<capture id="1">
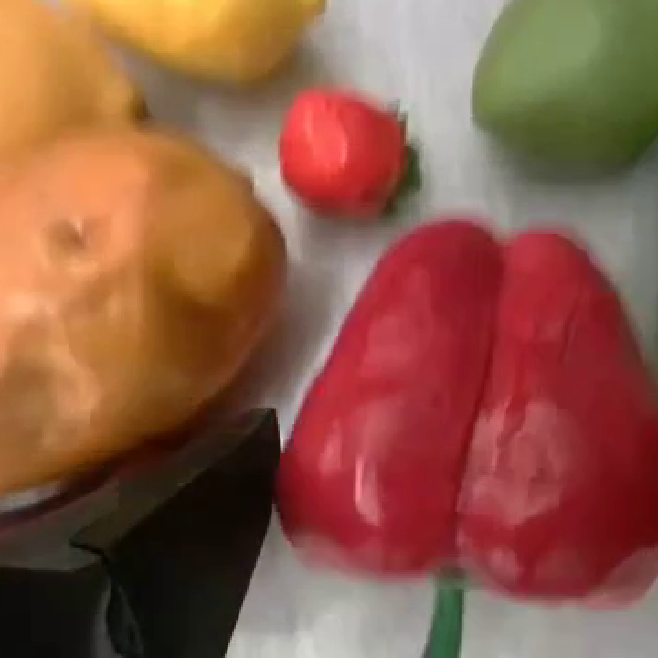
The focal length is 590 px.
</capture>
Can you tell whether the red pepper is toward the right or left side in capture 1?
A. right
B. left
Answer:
A
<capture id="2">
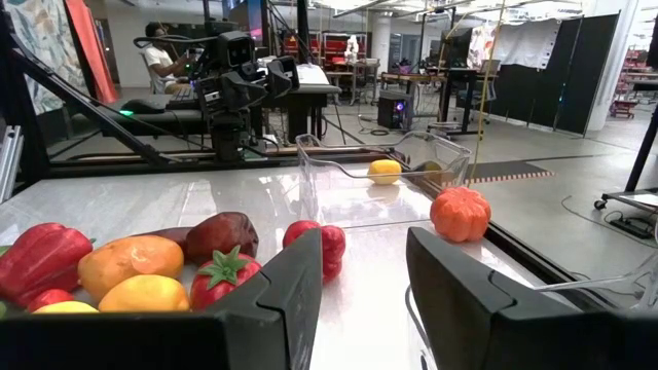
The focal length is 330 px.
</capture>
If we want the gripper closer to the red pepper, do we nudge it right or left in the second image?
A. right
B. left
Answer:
B
